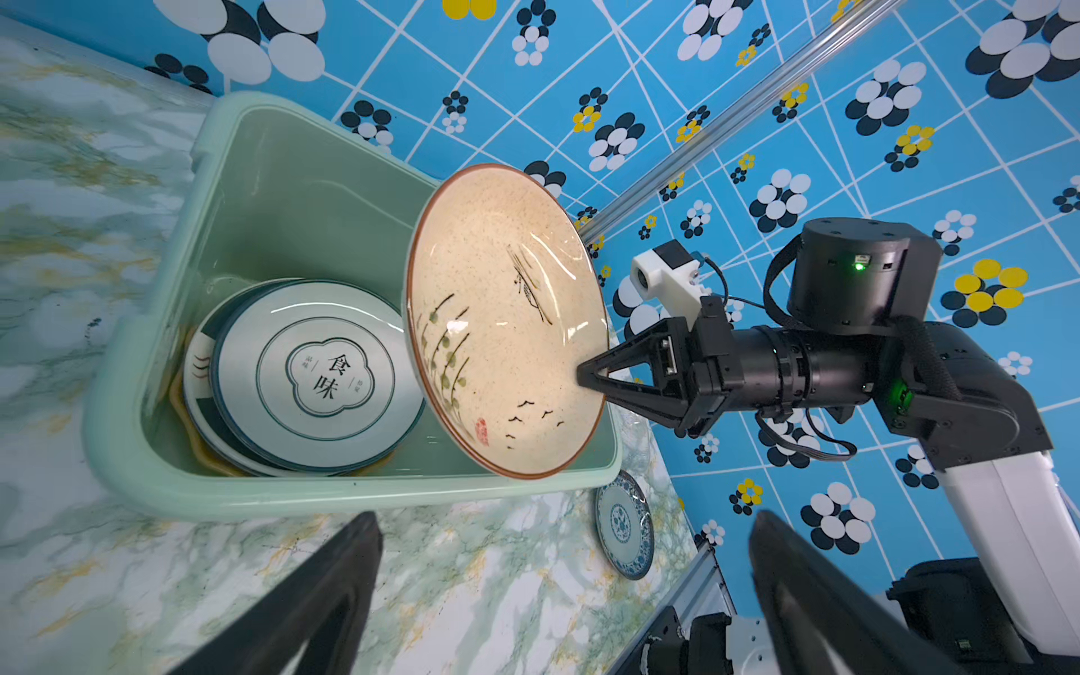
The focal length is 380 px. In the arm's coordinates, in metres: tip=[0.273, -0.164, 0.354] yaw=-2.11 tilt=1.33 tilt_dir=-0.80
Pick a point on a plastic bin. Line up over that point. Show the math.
Plastic bin: at (301, 202)
Going straight down, the gripper lands at: (209, 638)
Error right in the picture ≈ -0.101 m (measured parallel to the ground, though from here the point appears right of the landing spot)
Error up in the picture ≈ 0.257 m
Picture right, in the arm's axes = (cos(yaw), sin(yaw)) = (cos(-2.11), sin(-2.11)) = (-0.513, -0.858)
Picture up, in the arm's axes = (-sin(yaw), cos(yaw)) = (0.858, -0.513)
Move = error right × picture right + error up × picture up = -0.101 × (-0.513, -0.858) + 0.257 × (0.858, -0.513) = (0.272, -0.045) m
Goal = tip + move = (0.273, -0.164) + (0.272, -0.045) = (0.545, -0.209) m
Distance to move = √(0.272² + (-0.045)²) = 0.276 m
Lined up already (within 0.02 m)? 0.276 ≥ 0.02, so no
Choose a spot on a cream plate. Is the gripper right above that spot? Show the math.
Cream plate: at (504, 303)
Going straight down, the gripper lands at: (209, 638)
Error right in the picture ≈ 0.029 m
Error up in the picture ≈ 0.149 m
Picture right, in the arm's axes = (cos(yaw), sin(yaw)) = (cos(-2.11), sin(-2.11)) = (-0.513, -0.858)
Picture up, in the arm's axes = (-sin(yaw), cos(yaw)) = (0.858, -0.513)
Move = error right × picture right + error up × picture up = 0.029 × (-0.513, -0.858) + 0.149 × (0.858, -0.513) = (0.113, -0.101) m
Goal = tip + move = (0.273, -0.164) + (0.113, -0.101) = (0.386, -0.265) m
Distance to move = √(0.113² + (-0.101)²) = 0.152 m
Lined up (within 0.02 m)? 0.152 ≥ 0.02, so no
